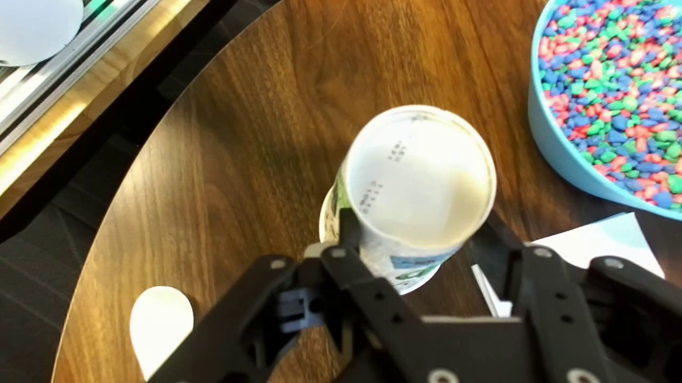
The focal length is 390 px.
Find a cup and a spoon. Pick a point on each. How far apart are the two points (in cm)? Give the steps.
Cup: at (420, 181), depth ≈ 15.7 cm
Spoon: at (161, 325), depth ≈ 23.5 cm
Offset in the image plane ≈ 16.4 cm
Depth offset = 23.5 − 15.7 = 7.8 cm
Total distance = √(offset in the image plane² + depth offset²) = √(16.4² + 7.8²) = 18.2 cm
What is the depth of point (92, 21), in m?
0.521
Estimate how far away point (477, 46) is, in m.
0.305
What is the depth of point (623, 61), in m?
0.265
